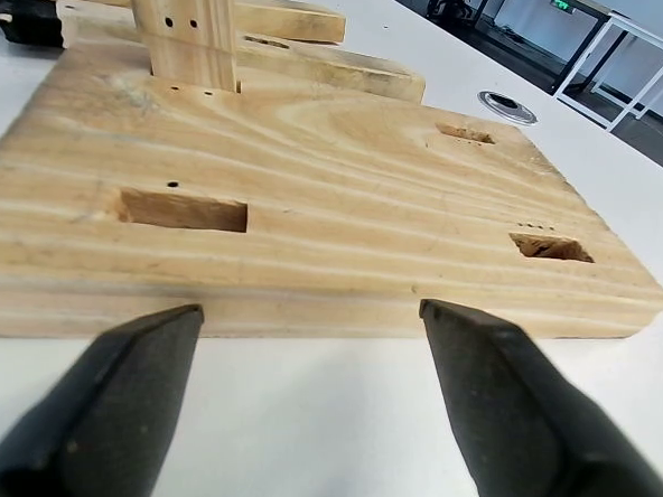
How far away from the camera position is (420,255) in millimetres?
128

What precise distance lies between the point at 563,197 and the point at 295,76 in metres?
0.17

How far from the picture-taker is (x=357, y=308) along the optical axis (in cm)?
11.7

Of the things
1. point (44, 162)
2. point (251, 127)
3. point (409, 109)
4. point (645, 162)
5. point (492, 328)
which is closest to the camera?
point (492, 328)

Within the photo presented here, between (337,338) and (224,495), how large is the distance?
0.06 meters

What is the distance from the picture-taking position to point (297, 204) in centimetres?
12.7

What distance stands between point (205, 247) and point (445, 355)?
0.246ft

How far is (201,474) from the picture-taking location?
90mm

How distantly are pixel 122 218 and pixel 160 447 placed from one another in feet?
0.24

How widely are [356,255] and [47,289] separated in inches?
3.55

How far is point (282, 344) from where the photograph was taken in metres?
0.12

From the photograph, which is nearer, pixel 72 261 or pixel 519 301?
pixel 72 261

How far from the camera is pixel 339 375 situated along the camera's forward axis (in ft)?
0.39

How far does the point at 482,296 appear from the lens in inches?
5.02

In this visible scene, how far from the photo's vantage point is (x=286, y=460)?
9.7 cm

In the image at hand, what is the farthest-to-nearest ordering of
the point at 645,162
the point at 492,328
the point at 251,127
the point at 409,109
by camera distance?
1. the point at 645,162
2. the point at 409,109
3. the point at 251,127
4. the point at 492,328

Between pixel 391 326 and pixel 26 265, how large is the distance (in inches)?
4.49

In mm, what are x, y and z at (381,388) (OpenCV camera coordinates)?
(18, 51, 119)

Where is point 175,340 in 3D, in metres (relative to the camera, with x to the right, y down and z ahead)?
(-0.037, 0.022, 0.078)

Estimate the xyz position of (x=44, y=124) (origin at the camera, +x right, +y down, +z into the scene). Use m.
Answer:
(-0.101, -0.043, 0.119)

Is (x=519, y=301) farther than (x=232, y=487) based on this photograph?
Yes

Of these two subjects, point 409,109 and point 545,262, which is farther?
point 409,109

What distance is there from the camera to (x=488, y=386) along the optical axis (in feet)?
0.21
